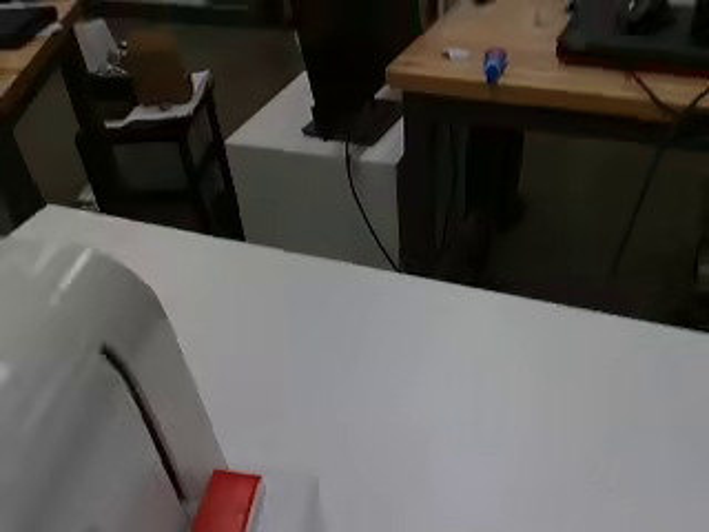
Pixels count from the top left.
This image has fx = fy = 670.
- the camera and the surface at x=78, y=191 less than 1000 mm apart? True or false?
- False
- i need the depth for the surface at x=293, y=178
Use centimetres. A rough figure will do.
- About 140 cm
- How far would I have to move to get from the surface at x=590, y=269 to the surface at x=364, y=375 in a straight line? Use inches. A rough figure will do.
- About 60 in
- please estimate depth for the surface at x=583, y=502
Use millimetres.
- About 400 mm
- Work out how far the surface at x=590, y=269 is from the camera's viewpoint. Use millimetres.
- About 1878 mm
